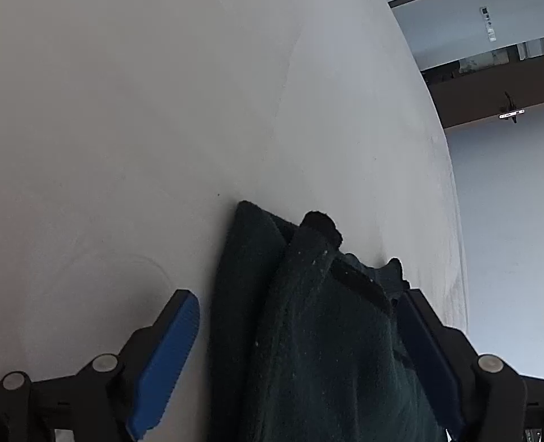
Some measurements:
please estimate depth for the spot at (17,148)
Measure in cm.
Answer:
About 9.5 centimeters
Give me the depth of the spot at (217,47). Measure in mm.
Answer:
About 193 millimeters
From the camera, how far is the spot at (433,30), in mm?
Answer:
About 2567 millimeters
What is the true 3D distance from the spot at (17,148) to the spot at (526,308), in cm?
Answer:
About 180.8 centimeters
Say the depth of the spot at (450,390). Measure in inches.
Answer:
About 2.6 inches
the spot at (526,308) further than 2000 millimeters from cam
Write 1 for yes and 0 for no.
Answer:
0
